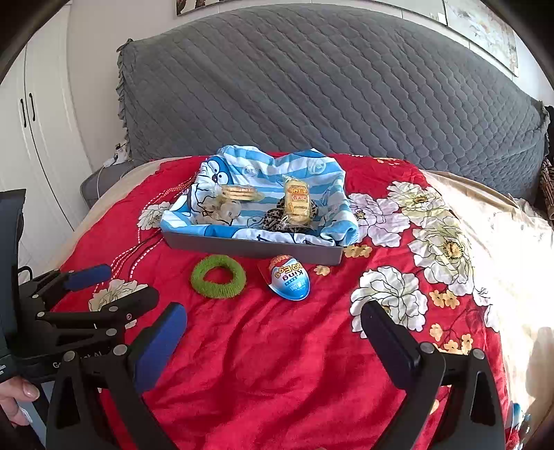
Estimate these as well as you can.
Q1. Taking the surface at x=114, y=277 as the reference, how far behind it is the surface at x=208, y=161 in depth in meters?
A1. 0.148

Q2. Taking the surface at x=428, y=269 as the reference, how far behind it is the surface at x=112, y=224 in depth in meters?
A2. 0.144

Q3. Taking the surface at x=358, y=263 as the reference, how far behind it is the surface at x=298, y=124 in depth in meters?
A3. 0.324

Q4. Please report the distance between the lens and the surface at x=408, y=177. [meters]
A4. 0.438

